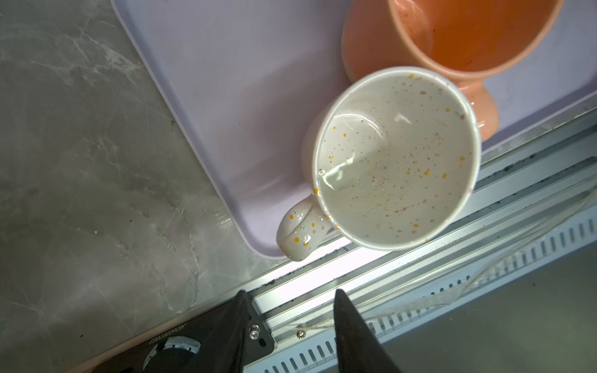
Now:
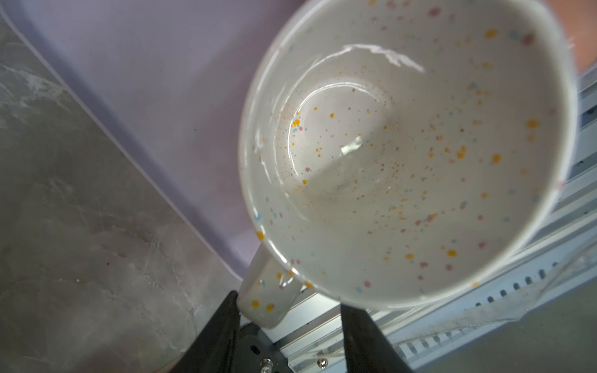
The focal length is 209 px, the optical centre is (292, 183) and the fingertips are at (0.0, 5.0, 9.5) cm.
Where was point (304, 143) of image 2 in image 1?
[322, 150]
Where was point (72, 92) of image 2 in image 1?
[151, 71]
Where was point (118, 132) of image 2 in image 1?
[178, 111]
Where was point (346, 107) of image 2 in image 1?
[355, 131]
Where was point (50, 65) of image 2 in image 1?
[138, 47]
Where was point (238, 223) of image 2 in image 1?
[256, 204]
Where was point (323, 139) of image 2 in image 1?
[336, 151]
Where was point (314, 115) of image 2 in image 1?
[333, 132]
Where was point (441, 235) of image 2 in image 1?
[410, 217]
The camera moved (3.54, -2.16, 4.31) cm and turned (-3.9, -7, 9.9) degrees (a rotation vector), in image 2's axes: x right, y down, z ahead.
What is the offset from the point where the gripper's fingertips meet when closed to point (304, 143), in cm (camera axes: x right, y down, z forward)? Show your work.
In image 1: (322, 150)
Lens distortion: small
With the camera's turn undone = (322, 150) rotated by (3.9, 7, -9.9) degrees = (341, 127)
Disparity in x = 341 − 304 = 37 px
Pixels from centre = 341 − 292 = 49 px
Depth = (focal length × move right − pixels from centre × move ahead) ÷ disparity = (209 × 3.54 − 49 × 4.31) ÷ 37 = (739.86 − 211.19) ÷ 37 = 528.67 ÷ 37 = 14.3 cm
Right of the camera = (x − centre x) × depth ÷ focal length = (304 − 292) × 14.3 ÷ 209 = 0.8 cm
Down from the camera = (y − centre y) × depth ÷ focal length = (143 − 183) × 14.3 ÷ 209 = -2.7 cm
From the fingertips = (right, down, depth) − fingertips = (0.8, -2.7, 14.3) − (0.0, 5.0, 9.5) = (0.8, -7.7, 4.8) cm
Is that point where the fingertips would close? no
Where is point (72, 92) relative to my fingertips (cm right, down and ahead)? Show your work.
In image 1: (151, 71)
Lens distortion: small
With the camera's turn undone = (151, 71) rotated by (3.9, 7, -9.9) degrees = (164, 85)
Disparity in x = 164 − 72 = 92 px
Pixels from centre = 164 − 292 = -128 px
Depth = (focal length × move right − pixels from centre × move ahead) ÷ disparity = (209 × 3.54 − (-128) × 4.31) ÷ 92 = (739.86 − (-551.68)) ÷ 92 = 1291.54 ÷ 92 = 14.0 cm
Right of the camera ≈ -14.7 cm
Down from the camera ≈ -5.7 cm
From the fingertips = (right, down, depth) − fingertips = (-14.7, -5.7, 14.0) − (0.0, 5.0, 9.5) = (-14.7, -10.7, 4.5) cm
Is that point where the fingertips would close? no
